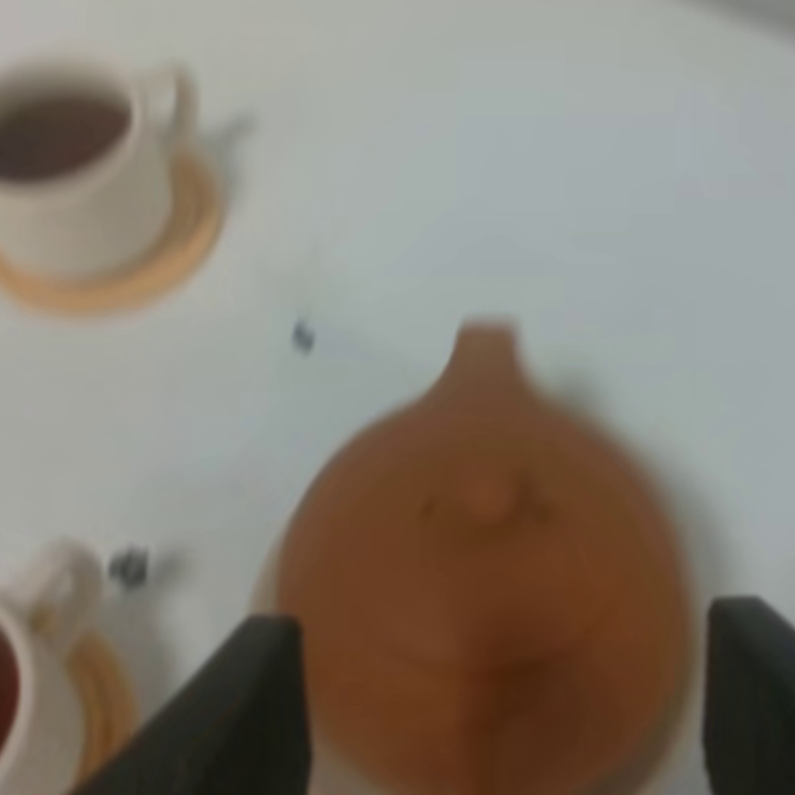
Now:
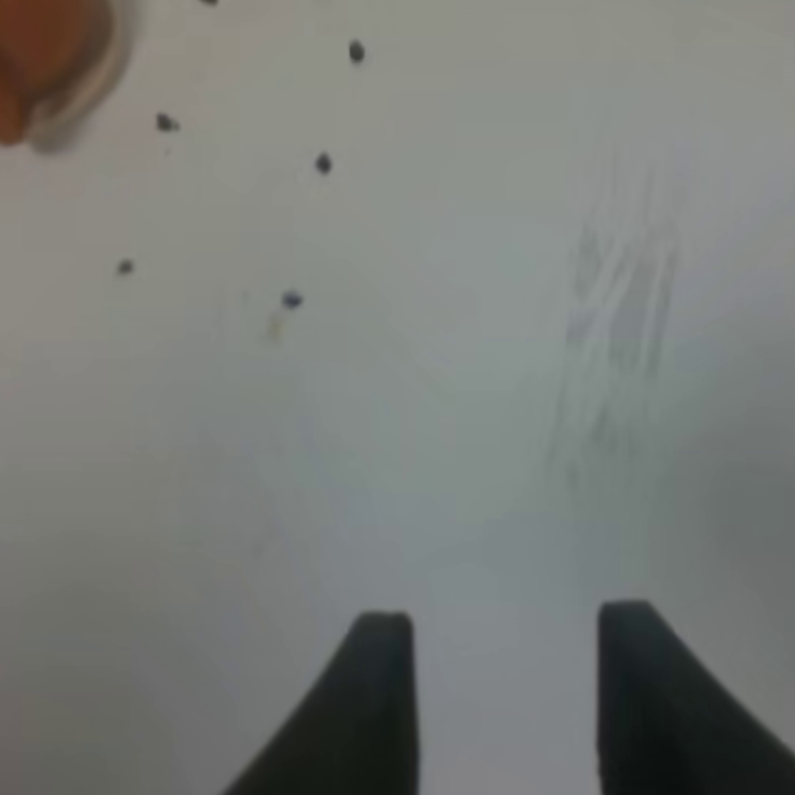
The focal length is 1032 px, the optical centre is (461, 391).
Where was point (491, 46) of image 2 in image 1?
out of view
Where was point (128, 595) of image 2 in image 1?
out of view
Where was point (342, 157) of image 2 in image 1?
out of view
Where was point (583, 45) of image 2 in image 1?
out of view
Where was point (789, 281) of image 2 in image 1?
out of view
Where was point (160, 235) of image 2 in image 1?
out of view
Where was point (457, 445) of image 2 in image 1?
out of view
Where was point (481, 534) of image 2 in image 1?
out of view
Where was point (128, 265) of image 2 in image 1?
out of view
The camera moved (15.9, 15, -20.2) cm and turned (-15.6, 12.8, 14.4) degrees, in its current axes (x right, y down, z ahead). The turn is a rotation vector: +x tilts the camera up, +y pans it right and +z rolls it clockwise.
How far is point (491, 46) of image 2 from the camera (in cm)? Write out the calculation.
In image 1: out of view, so can't triangulate
Depth by eye: about 49.6 cm
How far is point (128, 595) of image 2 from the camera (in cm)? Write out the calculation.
In image 1: out of view, so can't triangulate
Depth by eye: about 39.8 cm
